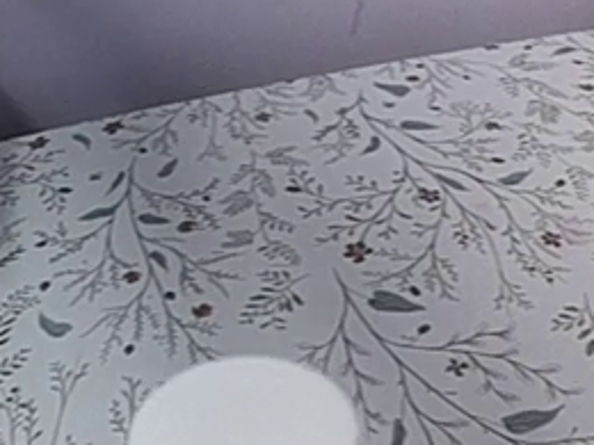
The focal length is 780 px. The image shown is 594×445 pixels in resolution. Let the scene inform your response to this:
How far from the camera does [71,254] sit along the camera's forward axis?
1.632 feet

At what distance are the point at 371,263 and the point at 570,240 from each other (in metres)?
0.13

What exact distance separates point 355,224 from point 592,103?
0.839ft

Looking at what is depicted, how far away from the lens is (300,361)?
418mm

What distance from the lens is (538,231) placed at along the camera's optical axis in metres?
0.49

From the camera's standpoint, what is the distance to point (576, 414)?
1.236ft

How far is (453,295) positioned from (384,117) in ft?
0.66

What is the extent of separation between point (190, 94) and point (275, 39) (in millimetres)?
94

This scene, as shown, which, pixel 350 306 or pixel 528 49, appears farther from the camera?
pixel 528 49

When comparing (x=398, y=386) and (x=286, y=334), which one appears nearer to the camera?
(x=398, y=386)

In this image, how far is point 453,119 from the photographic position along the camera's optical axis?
0.60 metres

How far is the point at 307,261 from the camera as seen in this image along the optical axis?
19.02 inches

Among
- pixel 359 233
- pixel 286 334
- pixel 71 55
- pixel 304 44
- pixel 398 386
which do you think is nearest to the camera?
pixel 398 386

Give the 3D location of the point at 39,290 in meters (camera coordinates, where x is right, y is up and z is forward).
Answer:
(-0.162, -0.044, 0.472)

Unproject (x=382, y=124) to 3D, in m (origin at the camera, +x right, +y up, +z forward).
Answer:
(0.067, 0.076, 0.602)

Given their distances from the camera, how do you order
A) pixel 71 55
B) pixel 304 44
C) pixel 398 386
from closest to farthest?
pixel 398 386
pixel 71 55
pixel 304 44

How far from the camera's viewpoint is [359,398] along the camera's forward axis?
15.60 inches

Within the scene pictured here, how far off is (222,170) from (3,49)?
244 mm

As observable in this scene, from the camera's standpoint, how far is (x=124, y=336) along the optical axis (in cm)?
43.8

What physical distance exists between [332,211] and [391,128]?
11.1 centimetres

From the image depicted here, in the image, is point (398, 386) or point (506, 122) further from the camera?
point (506, 122)

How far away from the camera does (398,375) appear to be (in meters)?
0.41

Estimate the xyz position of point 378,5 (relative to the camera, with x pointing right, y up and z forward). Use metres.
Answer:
(0.078, 0.206, 0.720)
